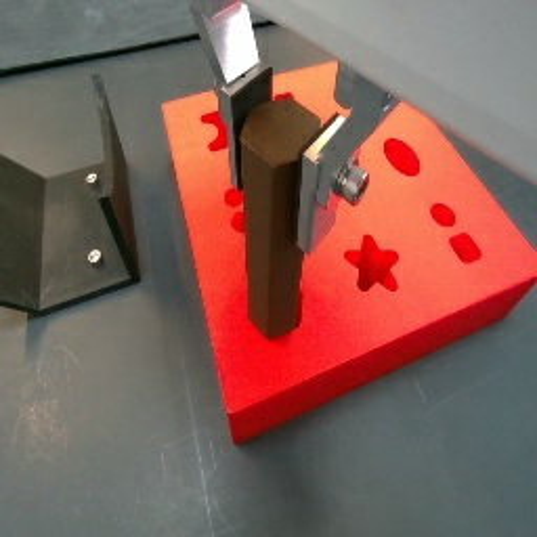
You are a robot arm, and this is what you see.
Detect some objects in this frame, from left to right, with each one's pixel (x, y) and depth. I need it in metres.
1. black plastic bracket: [66, 240]; 0.281 m
2. red shape sorter block: [428, 259]; 0.223 m

